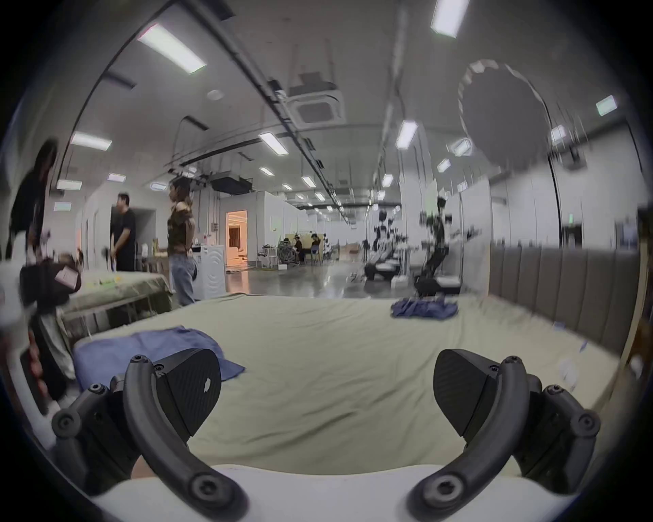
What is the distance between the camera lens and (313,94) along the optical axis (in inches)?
95.88

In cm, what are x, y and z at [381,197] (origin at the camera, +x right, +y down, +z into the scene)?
(234.5, -272.7, 781.0)

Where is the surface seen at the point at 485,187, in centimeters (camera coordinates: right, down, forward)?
(240.7, -111.7, 213.6)

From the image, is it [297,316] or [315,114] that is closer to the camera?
[297,316]

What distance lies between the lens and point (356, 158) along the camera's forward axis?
761.5 cm

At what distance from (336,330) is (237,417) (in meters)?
0.518

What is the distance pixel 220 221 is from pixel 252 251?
2004mm

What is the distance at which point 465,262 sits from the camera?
302.3 centimetres

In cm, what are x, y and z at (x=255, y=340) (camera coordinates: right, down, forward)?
(-25.6, 28.6, 63.7)

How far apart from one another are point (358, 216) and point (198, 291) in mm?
6896

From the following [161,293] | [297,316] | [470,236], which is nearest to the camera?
[297,316]

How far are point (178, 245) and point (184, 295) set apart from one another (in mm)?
413

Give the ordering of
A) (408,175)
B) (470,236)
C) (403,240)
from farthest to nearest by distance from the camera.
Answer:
1. (408,175)
2. (403,240)
3. (470,236)

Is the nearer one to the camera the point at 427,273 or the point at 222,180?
the point at 427,273

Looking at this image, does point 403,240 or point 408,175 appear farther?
point 408,175

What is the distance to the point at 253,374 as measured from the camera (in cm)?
43.2

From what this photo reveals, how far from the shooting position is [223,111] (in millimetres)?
4376

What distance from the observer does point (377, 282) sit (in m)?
4.176

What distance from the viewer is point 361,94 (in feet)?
13.930

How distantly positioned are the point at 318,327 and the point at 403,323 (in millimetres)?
371

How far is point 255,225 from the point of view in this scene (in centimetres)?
738.8

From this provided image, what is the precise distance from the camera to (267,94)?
2.637 metres

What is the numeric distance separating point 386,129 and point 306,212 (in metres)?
4.960
